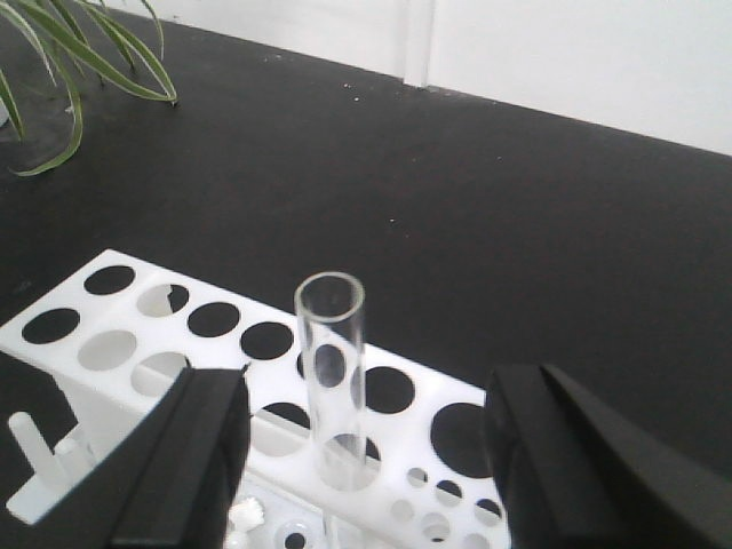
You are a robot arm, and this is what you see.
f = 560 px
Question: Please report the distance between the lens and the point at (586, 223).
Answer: Roughly 482 millimetres

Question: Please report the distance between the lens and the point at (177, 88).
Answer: Roughly 670 millimetres

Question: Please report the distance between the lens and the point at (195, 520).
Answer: Roughly 76 millimetres

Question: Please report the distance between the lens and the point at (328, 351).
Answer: Roughly 144 millimetres

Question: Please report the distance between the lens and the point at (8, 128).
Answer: Roughly 575 millimetres

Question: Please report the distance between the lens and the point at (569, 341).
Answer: Roughly 378 millimetres

